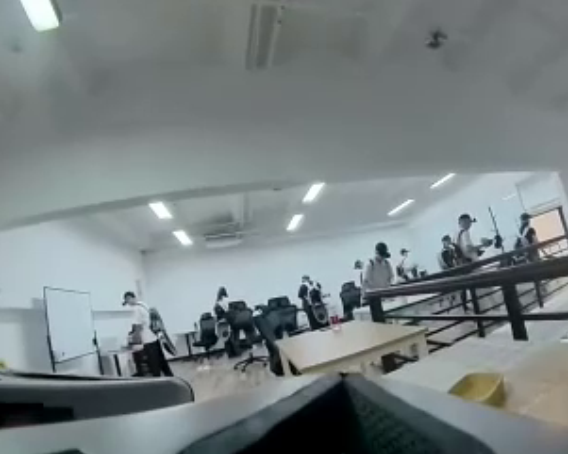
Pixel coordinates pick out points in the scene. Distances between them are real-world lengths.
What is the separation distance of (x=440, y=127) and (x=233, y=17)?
263.9 centimetres

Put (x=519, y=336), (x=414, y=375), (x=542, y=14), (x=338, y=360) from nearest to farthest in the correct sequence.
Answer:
(x=414, y=375) → (x=519, y=336) → (x=338, y=360) → (x=542, y=14)

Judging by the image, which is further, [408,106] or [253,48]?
[408,106]

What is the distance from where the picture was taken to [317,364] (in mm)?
1390

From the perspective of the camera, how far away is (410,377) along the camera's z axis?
32.98 inches

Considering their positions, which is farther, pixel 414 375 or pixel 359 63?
pixel 359 63

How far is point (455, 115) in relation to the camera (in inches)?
125.76

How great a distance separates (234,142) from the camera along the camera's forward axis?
2632mm

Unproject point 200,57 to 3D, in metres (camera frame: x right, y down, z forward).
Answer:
(-0.885, -1.688, 2.677)

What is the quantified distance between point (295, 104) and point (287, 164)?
2.251 ft

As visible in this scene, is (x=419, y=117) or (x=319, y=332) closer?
(x=319, y=332)

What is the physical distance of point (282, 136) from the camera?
2.723 m

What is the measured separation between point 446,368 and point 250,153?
7.659 ft

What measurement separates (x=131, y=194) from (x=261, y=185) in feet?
3.739

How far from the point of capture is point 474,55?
3000 millimetres

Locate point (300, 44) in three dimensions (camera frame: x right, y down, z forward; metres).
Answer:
(0.116, -1.994, 2.835)

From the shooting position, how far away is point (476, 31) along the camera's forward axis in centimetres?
261.7

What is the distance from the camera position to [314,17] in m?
2.526

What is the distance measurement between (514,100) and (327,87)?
10.910 feet

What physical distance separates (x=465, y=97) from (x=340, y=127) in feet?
6.940

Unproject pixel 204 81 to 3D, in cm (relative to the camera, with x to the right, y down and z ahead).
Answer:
(-82.4, -143.1, 271.5)

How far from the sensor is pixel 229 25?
2368 millimetres

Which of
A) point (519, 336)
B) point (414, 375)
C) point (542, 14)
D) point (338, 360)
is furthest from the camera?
point (542, 14)
